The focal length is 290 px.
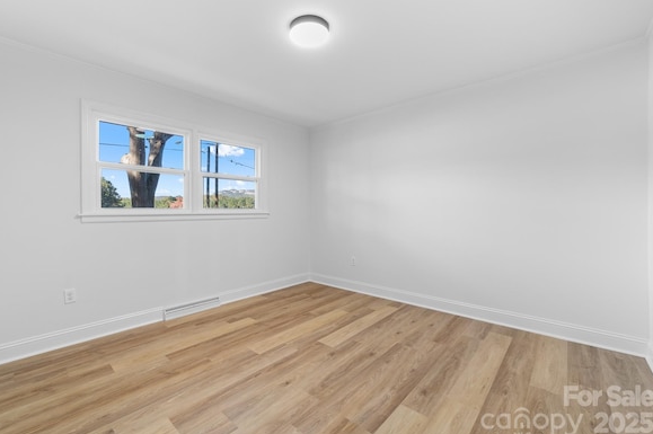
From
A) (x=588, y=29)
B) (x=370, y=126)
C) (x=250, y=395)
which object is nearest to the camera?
(x=250, y=395)

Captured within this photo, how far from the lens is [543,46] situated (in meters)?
2.45

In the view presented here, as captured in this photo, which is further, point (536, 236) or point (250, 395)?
point (536, 236)

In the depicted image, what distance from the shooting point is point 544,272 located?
280 cm

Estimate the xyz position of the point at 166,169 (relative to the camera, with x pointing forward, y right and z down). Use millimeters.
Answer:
(3167, -1795, -533)

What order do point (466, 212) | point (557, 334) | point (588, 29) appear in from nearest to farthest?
point (588, 29), point (557, 334), point (466, 212)

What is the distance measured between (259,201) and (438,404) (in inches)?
126

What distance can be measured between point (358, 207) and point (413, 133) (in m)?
1.26

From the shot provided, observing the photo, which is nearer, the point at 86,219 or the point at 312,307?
the point at 86,219

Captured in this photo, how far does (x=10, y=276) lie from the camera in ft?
7.35

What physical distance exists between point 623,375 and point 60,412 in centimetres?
368

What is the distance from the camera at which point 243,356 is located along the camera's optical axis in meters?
2.33

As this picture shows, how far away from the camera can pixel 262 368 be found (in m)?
2.17

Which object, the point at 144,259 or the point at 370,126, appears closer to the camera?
the point at 144,259

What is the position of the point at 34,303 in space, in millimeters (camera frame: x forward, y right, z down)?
(2347, -2432, 719)

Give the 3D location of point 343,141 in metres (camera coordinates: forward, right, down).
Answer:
(4.40, 0.25, -1.16)

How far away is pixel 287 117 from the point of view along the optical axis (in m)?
4.27

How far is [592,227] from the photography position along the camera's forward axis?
258 cm

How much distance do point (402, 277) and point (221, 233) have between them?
7.85ft

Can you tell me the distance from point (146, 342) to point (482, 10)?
3.76 m

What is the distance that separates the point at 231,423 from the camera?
5.27ft

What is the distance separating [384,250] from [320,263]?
120 cm

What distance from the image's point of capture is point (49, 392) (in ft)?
6.09
